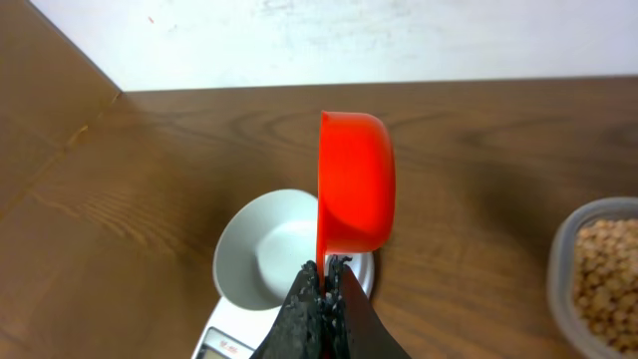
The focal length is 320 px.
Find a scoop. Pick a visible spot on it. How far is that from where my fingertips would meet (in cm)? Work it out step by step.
Where the fingertips would meet: at (315, 296), depth: about 9.5 cm
Scoop: at (355, 195), depth: about 9.1 cm
Ahead = object depth - fingertip depth = 9.1 - 9.5 = -0.4 cm
Right of the fingertips: about 1.1 cm
Down from the fingertips: about -3.0 cm
Distance = sqrt(ahead^2 + right^2 + down^2) = sqrt((-0.4)^2 + 1.1^2 + (-3.0)^2) = 3.2 cm
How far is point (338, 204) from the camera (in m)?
0.091
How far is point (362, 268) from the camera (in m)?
0.306
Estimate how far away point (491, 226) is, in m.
0.316
